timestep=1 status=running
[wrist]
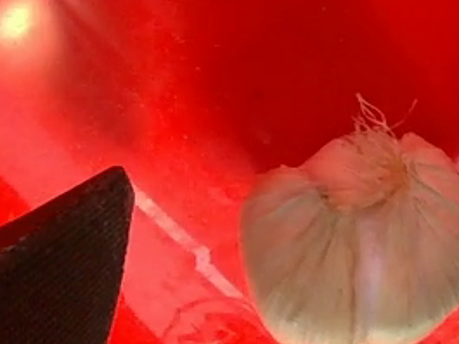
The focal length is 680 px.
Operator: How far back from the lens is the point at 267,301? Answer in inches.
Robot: 5.4 in.
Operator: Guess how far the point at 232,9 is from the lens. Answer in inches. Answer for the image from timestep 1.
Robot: 5.3 in.
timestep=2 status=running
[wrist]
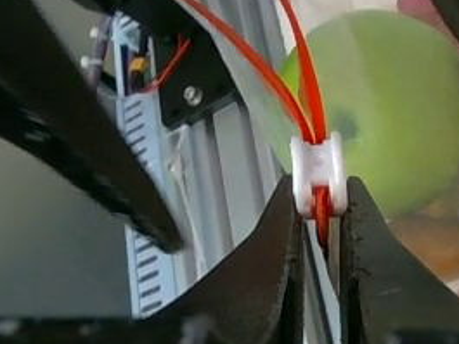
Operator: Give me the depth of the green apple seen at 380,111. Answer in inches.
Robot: 9.4 in.
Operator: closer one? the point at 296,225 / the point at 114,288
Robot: The point at 296,225.
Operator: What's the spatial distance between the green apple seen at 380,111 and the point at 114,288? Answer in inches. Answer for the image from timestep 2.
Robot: 12.3 in.
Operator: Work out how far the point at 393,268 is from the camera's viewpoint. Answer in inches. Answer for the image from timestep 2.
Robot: 3.6 in.
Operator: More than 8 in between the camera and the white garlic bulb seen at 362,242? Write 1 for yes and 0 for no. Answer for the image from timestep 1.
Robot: 0
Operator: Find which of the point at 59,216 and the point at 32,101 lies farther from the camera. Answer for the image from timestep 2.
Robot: The point at 59,216.
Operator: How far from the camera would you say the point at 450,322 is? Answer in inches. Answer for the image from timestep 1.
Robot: 6.5 in.
